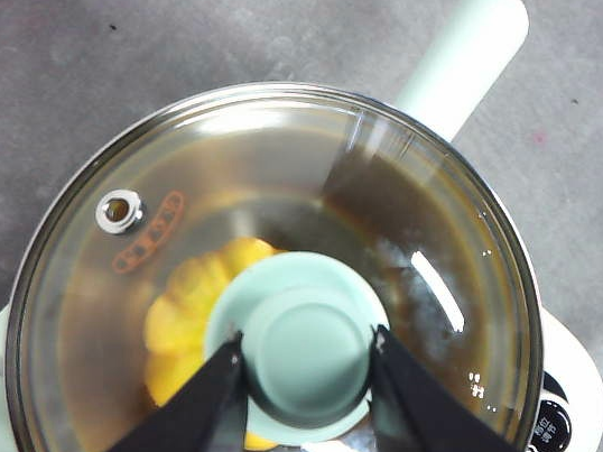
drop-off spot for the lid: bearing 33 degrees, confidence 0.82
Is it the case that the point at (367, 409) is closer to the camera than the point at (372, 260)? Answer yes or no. yes
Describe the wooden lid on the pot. The lid is glass, not wooden.
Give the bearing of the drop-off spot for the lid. The drop-off spot for the lid is at a bearing of 33 degrees.
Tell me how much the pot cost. I can't tell the pot's price from a photo.
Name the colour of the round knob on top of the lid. The knob is pale mint green.
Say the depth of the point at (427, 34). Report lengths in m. 0.329
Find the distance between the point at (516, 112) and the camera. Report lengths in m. 0.329
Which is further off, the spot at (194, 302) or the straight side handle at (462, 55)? straight side handle
